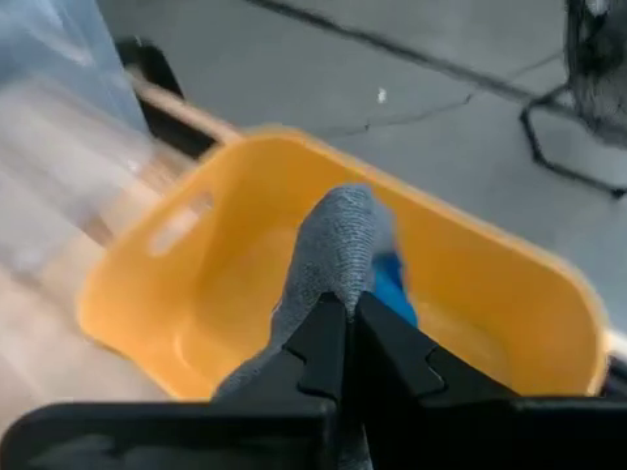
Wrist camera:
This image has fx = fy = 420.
Camera-wise, the point at [17, 59] or the grey cloth at [333, 255], which is closer?

Should be the grey cloth at [333, 255].

Please tell me whether the point at [621, 260] or the point at [175, 247] is farther from the camera.

The point at [621, 260] is farther.

How far into the scene is the point at [152, 25], counting from the camera in cm?

It's roughly 191.4 centimetres from the lens.

What distance is the point at [337, 22] from the camera at in cm?

I'd estimate 180.9 centimetres.

is the point at [625, 144] nearer to camera compared to the point at [474, 20]
True or false?

true

